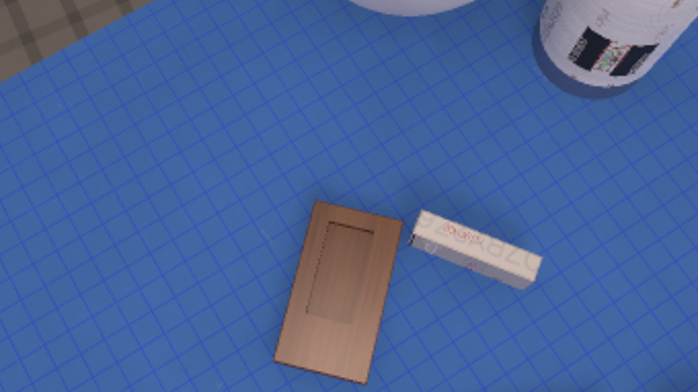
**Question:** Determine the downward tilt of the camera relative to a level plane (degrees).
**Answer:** 74

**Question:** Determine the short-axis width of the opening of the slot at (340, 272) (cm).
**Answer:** 2.0

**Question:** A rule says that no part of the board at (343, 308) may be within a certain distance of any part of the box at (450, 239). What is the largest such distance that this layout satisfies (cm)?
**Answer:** 0.4

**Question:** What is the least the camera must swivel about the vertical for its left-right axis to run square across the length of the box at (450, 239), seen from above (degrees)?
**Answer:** 72

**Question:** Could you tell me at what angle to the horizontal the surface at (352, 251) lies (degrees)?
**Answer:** 0

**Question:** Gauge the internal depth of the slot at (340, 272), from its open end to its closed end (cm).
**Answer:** 0.4

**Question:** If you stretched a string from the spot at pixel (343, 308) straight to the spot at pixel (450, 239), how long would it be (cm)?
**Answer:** 5.5

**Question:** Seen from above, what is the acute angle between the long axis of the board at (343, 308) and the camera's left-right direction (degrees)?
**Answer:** 76

